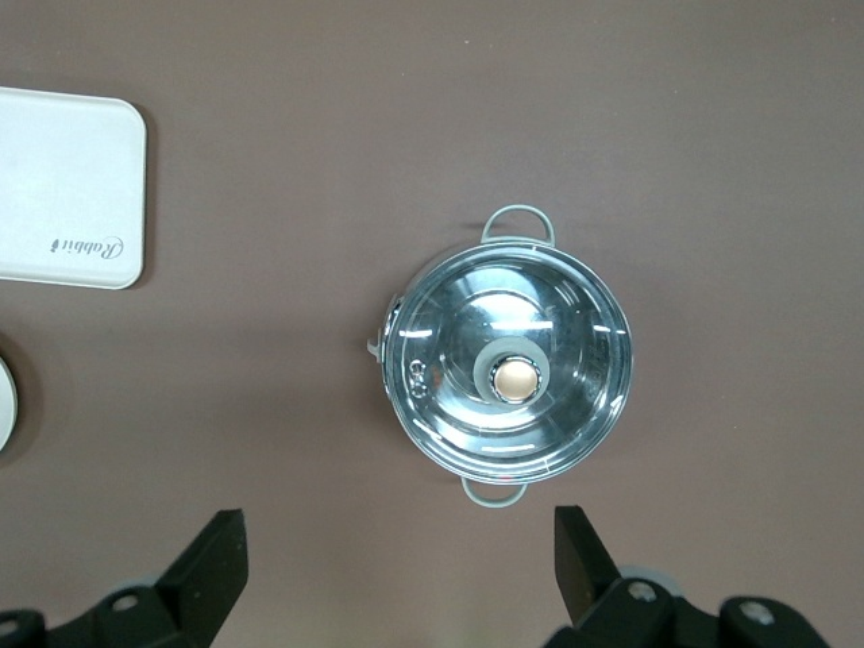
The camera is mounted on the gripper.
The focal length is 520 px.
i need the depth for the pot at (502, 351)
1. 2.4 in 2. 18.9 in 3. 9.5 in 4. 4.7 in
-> 2.
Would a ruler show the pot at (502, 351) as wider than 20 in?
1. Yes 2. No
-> 2.
